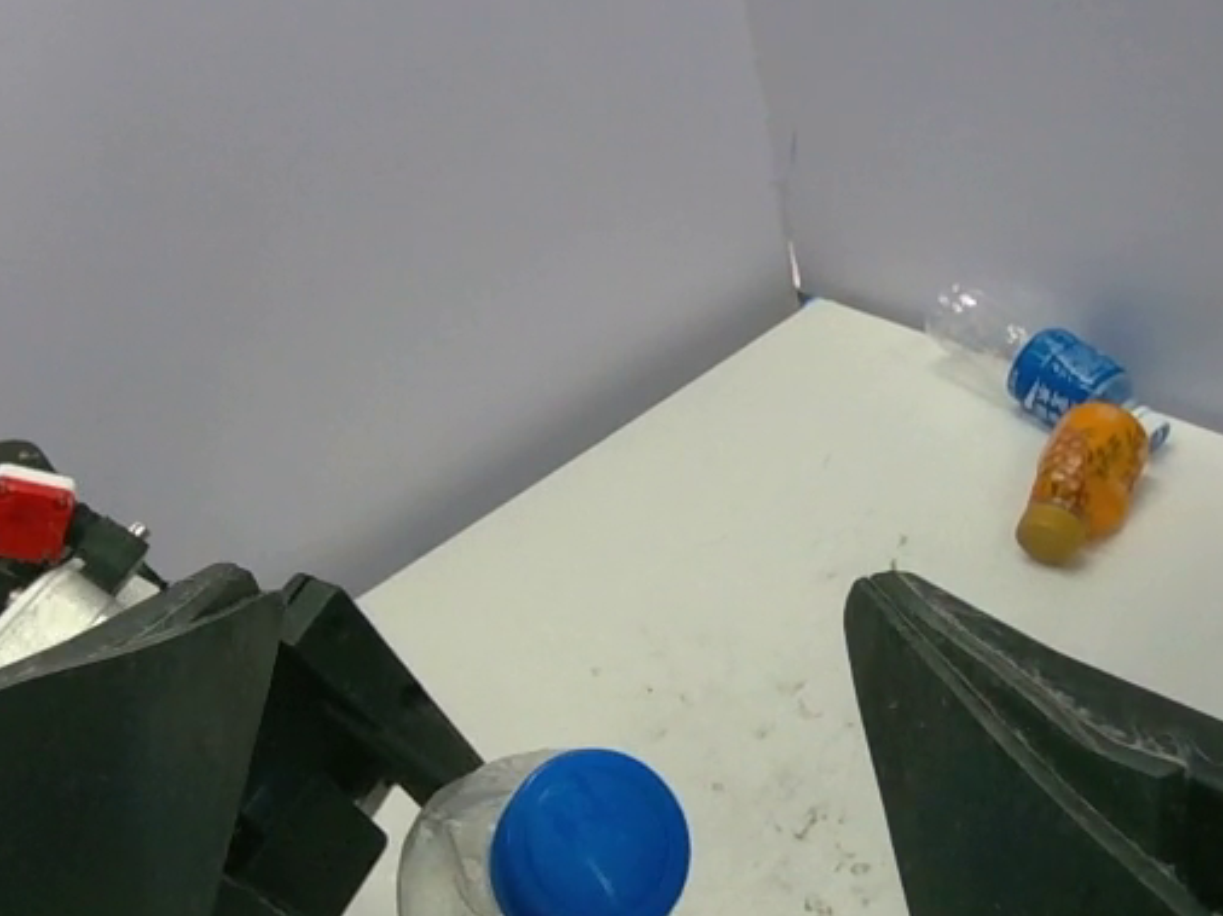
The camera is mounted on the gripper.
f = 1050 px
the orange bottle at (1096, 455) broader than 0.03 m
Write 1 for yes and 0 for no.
1
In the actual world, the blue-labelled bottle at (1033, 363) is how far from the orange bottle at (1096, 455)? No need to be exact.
About 13 cm.
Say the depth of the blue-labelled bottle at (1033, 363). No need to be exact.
About 81 cm.
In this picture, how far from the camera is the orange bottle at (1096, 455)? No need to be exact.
About 70 cm.
